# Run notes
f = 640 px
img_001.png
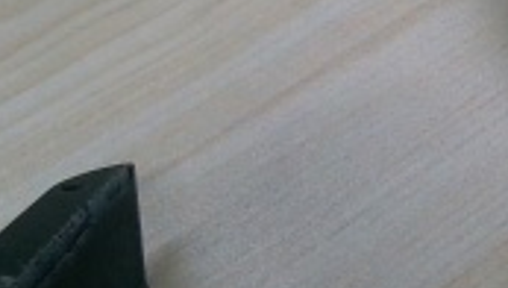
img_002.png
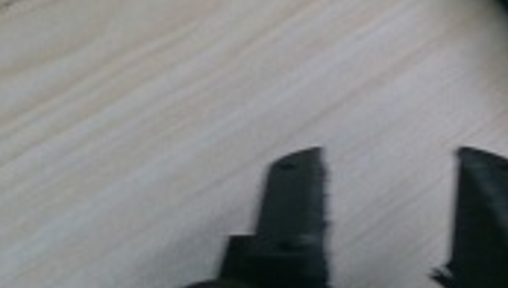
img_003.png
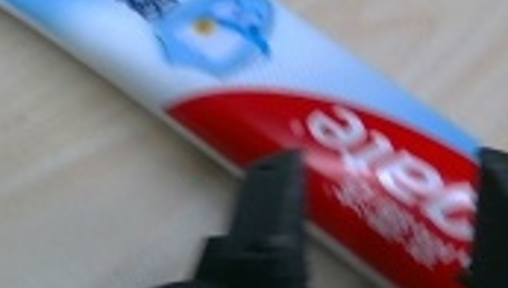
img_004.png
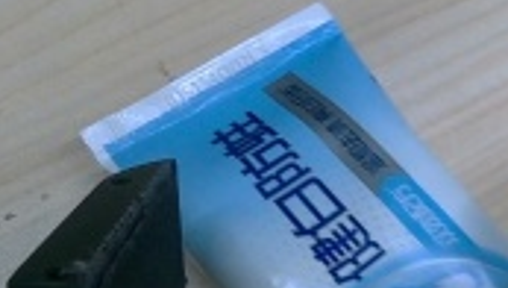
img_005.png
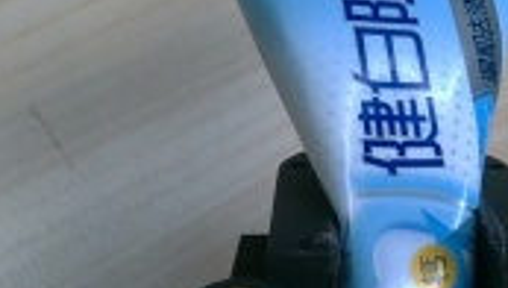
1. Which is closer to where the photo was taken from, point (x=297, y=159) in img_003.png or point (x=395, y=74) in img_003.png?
point (x=297, y=159) in img_003.png
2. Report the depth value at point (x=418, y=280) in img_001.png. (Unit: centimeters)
10.3 cm
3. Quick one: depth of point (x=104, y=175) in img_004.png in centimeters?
13.8 cm
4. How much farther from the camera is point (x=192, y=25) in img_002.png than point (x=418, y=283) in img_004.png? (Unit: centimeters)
6.2 cm
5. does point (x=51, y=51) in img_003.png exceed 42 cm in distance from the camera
no
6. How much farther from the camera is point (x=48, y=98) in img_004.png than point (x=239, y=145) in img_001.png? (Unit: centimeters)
2.6 cm
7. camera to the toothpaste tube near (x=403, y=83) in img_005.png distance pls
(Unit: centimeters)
8.5 cm
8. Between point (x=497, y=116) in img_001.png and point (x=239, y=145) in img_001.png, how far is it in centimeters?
4.9 cm
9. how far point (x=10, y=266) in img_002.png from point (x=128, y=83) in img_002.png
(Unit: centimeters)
4.8 cm
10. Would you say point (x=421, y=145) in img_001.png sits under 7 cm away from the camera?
no
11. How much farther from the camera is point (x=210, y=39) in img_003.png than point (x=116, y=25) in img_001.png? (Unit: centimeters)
2.1 cm
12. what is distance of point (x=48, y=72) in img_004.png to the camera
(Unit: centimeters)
14.9 cm
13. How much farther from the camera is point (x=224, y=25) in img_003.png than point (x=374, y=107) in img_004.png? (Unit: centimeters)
3.6 cm
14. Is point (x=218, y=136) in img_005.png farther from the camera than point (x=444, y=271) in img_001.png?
yes
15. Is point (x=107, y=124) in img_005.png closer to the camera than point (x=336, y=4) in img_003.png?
yes
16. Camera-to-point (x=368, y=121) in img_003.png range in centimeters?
14.7 cm
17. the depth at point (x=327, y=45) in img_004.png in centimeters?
13.6 cm
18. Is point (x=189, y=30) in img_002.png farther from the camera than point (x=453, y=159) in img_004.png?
yes
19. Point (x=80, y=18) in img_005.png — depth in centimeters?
17.4 cm
